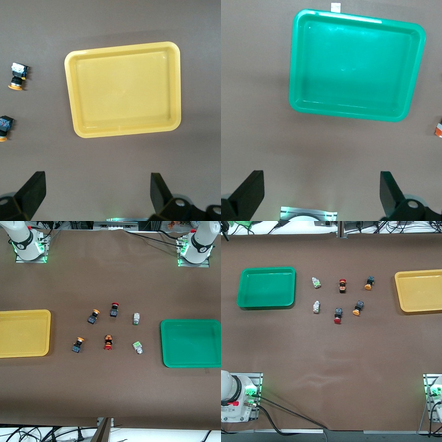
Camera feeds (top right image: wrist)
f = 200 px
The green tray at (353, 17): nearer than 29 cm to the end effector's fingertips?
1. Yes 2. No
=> 2
